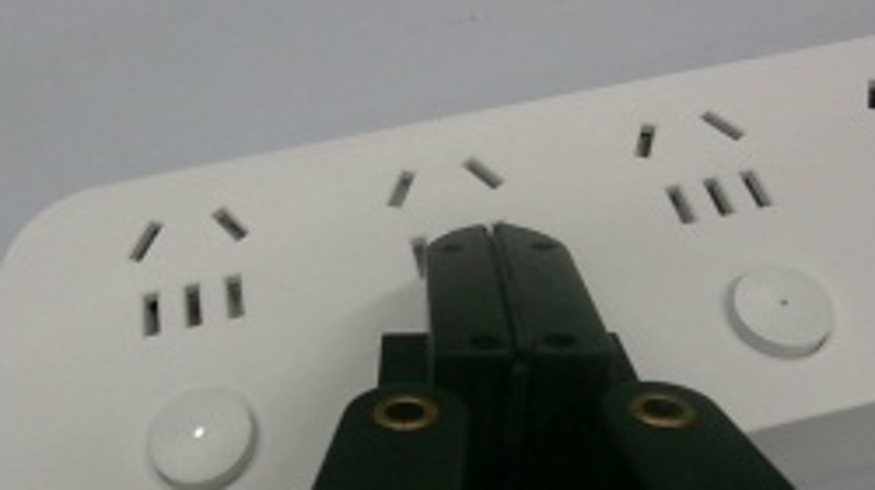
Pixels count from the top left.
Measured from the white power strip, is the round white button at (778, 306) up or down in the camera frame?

Down

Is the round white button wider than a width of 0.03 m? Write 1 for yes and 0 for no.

0

